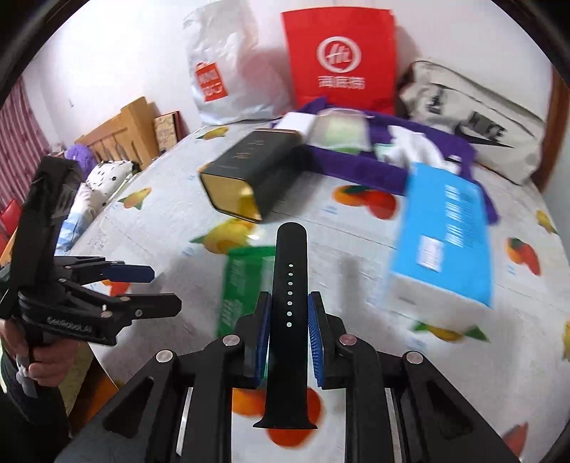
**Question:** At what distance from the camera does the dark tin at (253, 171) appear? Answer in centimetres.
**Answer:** 21.1 centimetres

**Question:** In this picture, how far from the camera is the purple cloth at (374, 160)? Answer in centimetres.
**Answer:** 24.3 centimetres

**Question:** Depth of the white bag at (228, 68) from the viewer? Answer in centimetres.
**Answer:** 33.6 centimetres

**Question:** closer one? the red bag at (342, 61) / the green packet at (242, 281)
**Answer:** The green packet

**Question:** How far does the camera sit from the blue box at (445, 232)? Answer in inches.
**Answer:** 5.4 inches

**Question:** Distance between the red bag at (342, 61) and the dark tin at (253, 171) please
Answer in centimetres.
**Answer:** 34.7 centimetres

